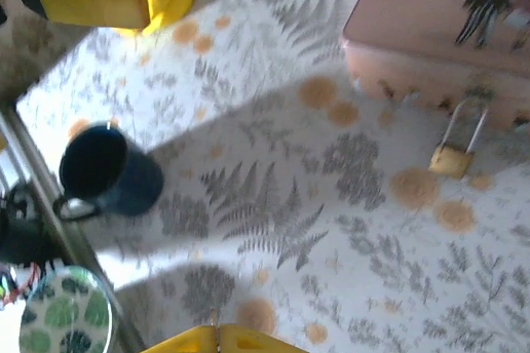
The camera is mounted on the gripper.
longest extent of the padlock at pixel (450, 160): 2.9 inches
